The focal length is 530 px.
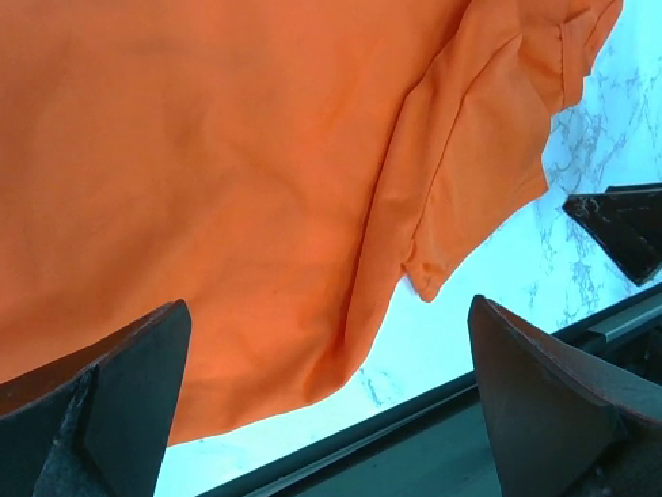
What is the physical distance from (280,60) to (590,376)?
0.25 meters

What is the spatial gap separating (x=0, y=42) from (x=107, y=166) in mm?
67

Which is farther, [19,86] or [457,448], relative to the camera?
[457,448]

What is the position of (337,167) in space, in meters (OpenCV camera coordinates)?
(0.004, -0.049, 0.324)

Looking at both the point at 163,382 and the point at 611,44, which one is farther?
the point at 611,44

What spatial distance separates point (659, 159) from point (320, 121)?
40.5cm

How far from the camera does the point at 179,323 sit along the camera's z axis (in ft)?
0.45

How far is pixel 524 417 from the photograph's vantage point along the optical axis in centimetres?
10.5

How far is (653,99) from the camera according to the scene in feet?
1.67

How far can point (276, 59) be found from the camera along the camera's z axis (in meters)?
0.29

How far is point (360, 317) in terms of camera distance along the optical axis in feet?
1.09

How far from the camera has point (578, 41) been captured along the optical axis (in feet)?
1.35

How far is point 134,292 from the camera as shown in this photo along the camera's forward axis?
268mm

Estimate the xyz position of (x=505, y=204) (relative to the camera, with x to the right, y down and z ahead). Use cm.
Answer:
(13.1, -3.3, 39.8)

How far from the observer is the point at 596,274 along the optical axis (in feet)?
1.64

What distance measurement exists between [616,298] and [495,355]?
0.47 meters

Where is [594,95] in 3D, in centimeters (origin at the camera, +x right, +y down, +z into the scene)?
(23.0, -13.3, 45.8)

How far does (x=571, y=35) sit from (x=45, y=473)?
17.45 inches

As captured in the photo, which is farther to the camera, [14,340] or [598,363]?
[14,340]

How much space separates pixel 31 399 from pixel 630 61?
54.8cm

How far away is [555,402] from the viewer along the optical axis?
90 millimetres

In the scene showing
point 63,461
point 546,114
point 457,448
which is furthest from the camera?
point 457,448

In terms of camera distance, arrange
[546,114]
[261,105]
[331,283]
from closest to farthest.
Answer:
[261,105]
[331,283]
[546,114]
